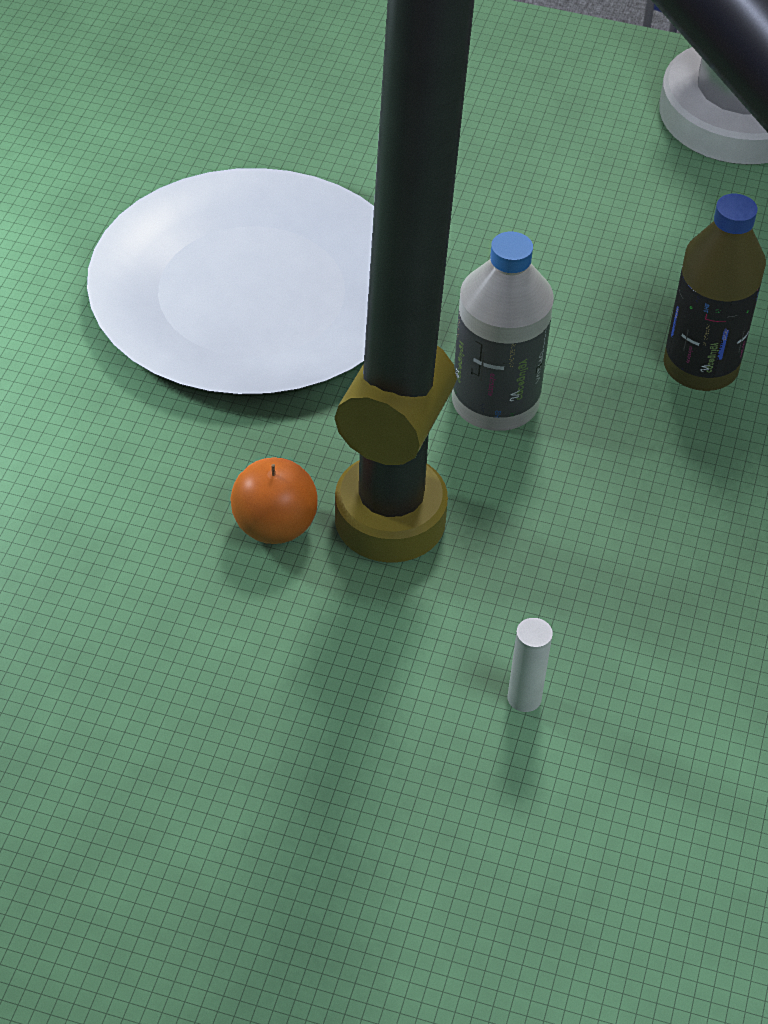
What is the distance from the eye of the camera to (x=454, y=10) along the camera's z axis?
1.012 m

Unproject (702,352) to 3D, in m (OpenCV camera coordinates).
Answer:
(0.247, -0.124, 1.451)

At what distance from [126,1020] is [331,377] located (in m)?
0.533

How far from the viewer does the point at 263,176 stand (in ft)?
5.259

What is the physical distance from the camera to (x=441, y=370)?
1.276 metres

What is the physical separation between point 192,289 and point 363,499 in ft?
0.954

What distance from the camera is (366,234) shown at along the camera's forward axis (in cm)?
156.6

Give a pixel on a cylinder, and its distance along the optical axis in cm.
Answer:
[529, 664], 124.0 cm

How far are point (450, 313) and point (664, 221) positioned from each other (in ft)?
0.725

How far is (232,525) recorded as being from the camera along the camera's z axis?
4.532 ft

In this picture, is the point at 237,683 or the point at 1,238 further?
the point at 1,238

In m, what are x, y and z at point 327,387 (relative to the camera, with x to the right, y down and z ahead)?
(-0.044, -0.098, 1.473)

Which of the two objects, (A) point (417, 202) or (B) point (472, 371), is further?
(B) point (472, 371)

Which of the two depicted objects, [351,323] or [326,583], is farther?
[351,323]

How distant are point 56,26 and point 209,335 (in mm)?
441

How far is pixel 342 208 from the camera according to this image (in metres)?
1.584

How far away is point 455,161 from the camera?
3.644 feet

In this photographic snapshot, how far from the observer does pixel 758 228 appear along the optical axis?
1.606 meters
